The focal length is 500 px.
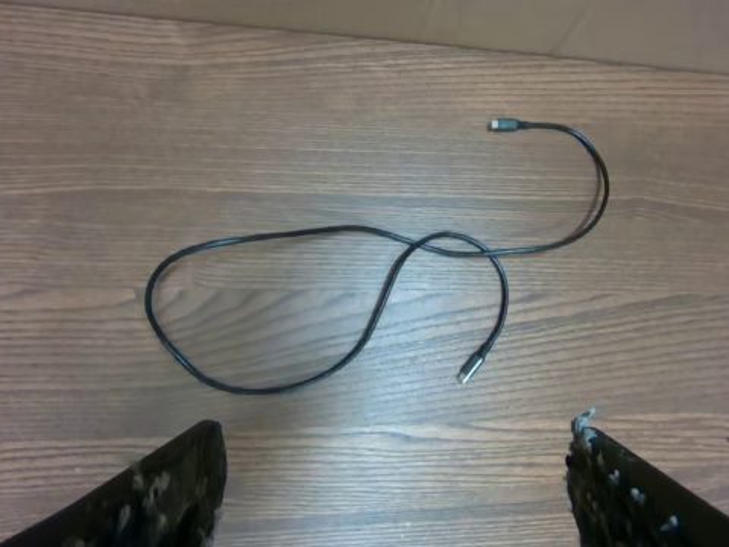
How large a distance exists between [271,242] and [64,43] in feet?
0.848

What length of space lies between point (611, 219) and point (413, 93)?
241 mm

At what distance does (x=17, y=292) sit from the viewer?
42.6 centimetres

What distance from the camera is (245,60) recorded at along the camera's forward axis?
18.85 inches

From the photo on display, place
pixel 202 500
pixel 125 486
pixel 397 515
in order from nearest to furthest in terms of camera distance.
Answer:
pixel 125 486, pixel 202 500, pixel 397 515

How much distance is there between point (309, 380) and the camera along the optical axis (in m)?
0.436

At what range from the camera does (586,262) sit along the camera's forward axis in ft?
1.583

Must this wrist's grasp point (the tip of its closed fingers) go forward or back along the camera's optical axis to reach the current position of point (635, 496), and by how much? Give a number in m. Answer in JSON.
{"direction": "back", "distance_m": 0.028}

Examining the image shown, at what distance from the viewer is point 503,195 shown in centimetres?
48.4

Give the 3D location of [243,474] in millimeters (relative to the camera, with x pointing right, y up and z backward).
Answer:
(-101, -169, -421)

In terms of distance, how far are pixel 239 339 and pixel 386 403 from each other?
0.141 m

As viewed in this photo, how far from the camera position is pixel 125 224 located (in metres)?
0.444

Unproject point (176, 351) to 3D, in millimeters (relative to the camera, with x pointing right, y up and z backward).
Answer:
(-157, -66, -428)

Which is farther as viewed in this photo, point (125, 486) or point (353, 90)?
point (353, 90)

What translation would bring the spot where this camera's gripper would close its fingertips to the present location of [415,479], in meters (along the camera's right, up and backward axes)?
(0.039, -0.149, -0.339)

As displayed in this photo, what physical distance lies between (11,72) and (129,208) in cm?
16.0

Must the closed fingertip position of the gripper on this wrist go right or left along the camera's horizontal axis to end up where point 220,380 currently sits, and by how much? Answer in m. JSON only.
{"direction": "left", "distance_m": 0.128}

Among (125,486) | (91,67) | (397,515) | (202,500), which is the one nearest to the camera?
(125,486)

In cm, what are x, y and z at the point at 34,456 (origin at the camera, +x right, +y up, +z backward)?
(-26.1, -14.5, -40.9)

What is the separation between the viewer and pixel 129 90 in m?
0.463

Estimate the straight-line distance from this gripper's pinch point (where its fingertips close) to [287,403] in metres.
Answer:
0.355

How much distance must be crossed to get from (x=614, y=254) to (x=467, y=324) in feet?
0.574

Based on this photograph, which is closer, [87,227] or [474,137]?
[87,227]

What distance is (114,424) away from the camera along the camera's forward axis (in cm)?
41.8

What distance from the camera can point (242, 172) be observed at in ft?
1.513

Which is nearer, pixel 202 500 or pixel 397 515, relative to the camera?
pixel 202 500

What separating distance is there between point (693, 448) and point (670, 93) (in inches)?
15.04
